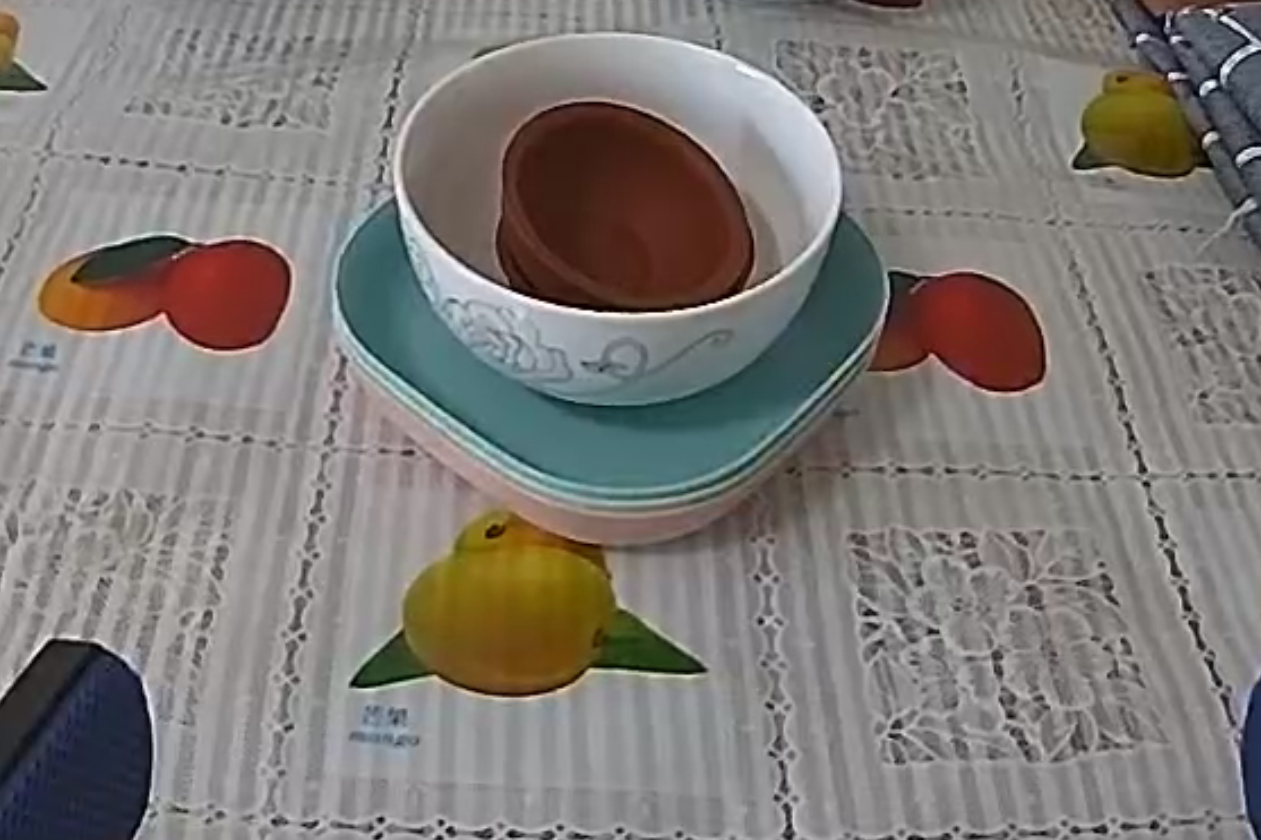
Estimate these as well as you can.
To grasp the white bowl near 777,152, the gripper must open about 0.120 meters.
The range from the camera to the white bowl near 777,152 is 0.406 meters.
